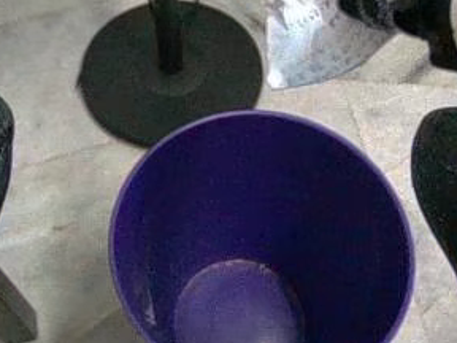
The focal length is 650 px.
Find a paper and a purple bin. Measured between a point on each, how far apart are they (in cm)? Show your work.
Paper: pixel (316, 42), depth ≈ 38.6 cm
Purple bin: pixel (262, 243), depth ≈ 82.1 cm
Offset in the image plane ≈ 22.8 cm
Depth offset = 82.1 - 38.6 = 43.5 cm
Straight-line distance = √(offset in the image plane² + depth offset²) = √(22.8² + 43.5²) = 49.1 cm
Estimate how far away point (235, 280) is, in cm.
83.6
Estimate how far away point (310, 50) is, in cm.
38.8
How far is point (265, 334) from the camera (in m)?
0.799
